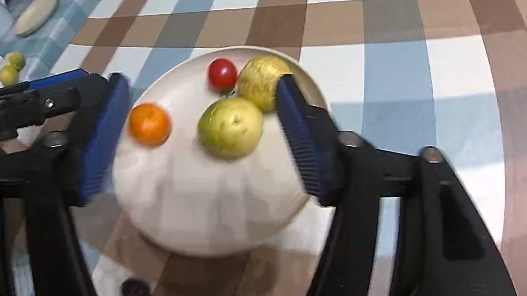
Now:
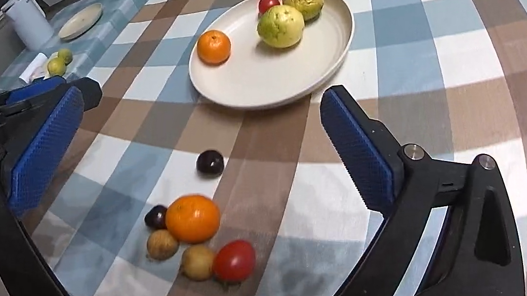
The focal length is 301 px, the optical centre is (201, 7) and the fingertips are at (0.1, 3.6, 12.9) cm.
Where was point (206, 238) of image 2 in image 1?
out of view
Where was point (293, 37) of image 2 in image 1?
[245, 150]
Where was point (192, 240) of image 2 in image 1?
out of view
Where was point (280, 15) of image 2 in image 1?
[227, 125]
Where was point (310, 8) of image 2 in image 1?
[271, 102]
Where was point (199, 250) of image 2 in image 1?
out of view
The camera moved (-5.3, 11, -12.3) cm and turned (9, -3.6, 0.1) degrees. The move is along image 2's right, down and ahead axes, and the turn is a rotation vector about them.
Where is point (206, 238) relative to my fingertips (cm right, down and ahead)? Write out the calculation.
Match in image 1: out of view, so can't triangulate
Depth ≈ 17.8 cm
Right of the camera ≈ 0.4 cm
Down from the camera ≈ 17.6 cm
From the fingertips = (right, down, depth) - fingertips = (0.4, 17.6, 17.8) - (0.1, 3.6, 12.9) = (0.3, 14.0, 4.9) cm
Would the fingertips close on that exact spot? no
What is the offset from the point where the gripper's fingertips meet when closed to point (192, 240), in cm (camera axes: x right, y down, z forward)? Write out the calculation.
Match in image 1: out of view, so can't triangulate
Depth ≈ 17.5 cm
Right of the camera ≈ -0.7 cm
Down from the camera ≈ 17.5 cm
From the fingertips = (right, down, depth) - fingertips = (-0.7, 17.5, 17.5) - (0.1, 3.6, 12.9) = (-0.8, 13.9, 4.6) cm
Would the fingertips close on that exact spot? no
